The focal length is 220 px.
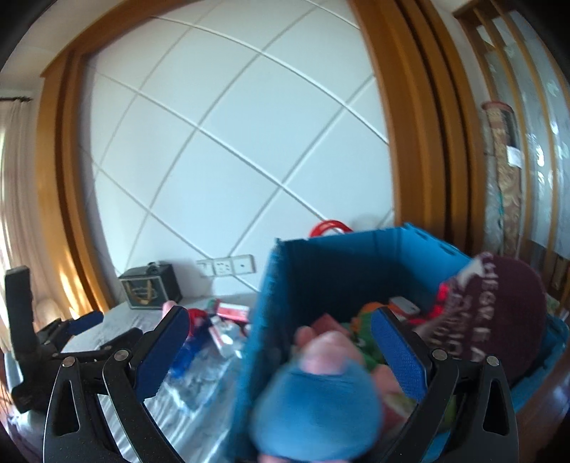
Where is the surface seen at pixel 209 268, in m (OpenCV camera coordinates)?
(-0.305, 0.106, 0.904)

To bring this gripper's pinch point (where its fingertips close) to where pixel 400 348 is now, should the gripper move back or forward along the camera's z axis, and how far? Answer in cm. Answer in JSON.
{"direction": "back", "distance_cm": 5.2}

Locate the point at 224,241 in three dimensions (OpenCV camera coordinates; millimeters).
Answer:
(-228, -7, 873)

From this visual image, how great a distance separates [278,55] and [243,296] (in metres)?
1.034

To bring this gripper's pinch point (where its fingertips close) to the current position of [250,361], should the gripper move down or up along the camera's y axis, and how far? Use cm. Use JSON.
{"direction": "down", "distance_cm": 7.9}

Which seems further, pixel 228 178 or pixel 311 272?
pixel 228 178

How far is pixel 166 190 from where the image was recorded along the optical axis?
2.662 ft

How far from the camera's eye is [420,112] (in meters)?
0.563

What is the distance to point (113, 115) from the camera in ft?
2.276

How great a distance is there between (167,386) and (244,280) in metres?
0.549

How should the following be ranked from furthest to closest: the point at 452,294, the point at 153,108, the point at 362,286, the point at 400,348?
the point at 153,108, the point at 362,286, the point at 452,294, the point at 400,348

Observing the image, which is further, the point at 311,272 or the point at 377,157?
the point at 377,157

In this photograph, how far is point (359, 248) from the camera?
1.945ft

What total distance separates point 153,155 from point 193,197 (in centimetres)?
27.8

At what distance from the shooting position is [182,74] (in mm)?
657

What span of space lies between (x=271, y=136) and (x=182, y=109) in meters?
0.401

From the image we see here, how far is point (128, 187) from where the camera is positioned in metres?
0.804

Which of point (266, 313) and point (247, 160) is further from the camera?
point (247, 160)

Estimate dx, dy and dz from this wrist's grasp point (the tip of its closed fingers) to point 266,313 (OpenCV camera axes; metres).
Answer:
(-0.020, 0.056, 0.151)

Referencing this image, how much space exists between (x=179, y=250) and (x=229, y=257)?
0.233 metres

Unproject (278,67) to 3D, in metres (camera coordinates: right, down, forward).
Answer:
(-0.010, -0.693, 0.658)

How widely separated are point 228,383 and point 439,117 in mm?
1129

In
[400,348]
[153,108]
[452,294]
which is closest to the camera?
[400,348]

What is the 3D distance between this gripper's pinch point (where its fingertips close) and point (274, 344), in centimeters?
16.0

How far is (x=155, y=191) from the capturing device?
81.2cm

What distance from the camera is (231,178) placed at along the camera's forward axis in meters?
0.800

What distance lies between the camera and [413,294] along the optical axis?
1.673ft
